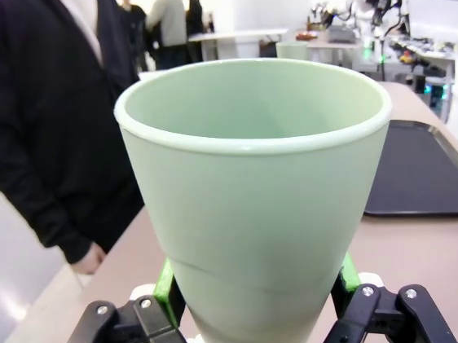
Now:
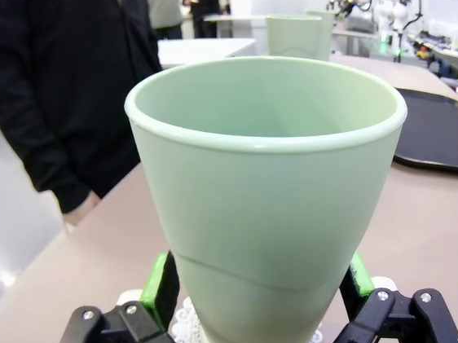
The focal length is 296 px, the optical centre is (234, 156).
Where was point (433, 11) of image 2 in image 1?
[414, 14]
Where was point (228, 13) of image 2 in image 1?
[212, 31]
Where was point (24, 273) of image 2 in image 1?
[33, 307]
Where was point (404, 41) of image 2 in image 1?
[386, 48]
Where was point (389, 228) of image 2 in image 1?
hidden
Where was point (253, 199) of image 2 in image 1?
moved
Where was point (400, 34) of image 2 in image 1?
[382, 41]
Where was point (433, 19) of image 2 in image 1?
[415, 22]
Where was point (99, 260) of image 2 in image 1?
hidden
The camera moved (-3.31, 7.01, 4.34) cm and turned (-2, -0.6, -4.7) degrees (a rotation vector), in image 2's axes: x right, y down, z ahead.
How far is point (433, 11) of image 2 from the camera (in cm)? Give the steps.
Match in image 1: (414, 14)
Lens distortion: too large to triangulate
Depth ≈ 177.3 cm
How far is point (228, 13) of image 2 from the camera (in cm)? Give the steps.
Match in image 1: (212, 31)
Lens distortion: too large to triangulate
Depth ≈ 350.2 cm
